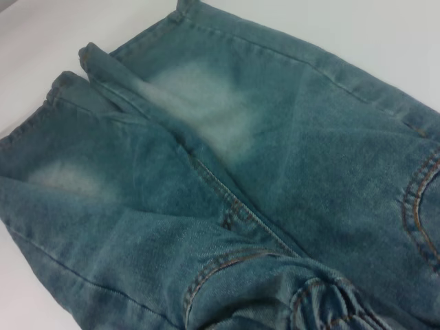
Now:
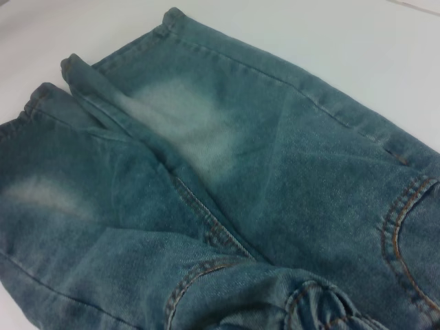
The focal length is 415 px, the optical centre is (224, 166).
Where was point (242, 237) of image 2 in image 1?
[262, 213]
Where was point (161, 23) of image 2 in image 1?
[175, 9]
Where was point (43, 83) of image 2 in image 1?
[63, 72]
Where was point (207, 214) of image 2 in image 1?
[227, 192]
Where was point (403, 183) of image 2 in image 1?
[423, 155]
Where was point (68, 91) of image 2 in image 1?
[87, 79]
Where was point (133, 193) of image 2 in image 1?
[153, 175]
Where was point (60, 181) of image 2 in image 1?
[83, 166]
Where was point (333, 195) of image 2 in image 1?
[352, 170]
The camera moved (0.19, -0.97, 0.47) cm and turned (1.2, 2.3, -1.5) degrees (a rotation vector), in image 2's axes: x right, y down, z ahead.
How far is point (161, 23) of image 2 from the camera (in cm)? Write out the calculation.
Same point in image 1: (175, 9)
Lens distortion: small
With the camera's turn undone = (175, 9) rotated by (-1.2, -2.3, 1.5) degrees = (162, 17)
Shift in y = 17 − 23 = -6 px, too small to triangulate
Depth by eye ≈ 53.8 cm
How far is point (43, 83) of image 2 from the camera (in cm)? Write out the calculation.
Same point in image 1: (63, 72)
Lens distortion: small
With the camera's turn undone = (63, 72) rotated by (-1.2, -2.3, 1.5) degrees = (47, 75)
Shift in y = 75 − 83 = -8 px, too small to triangulate
Depth by eye ≈ 49.0 cm
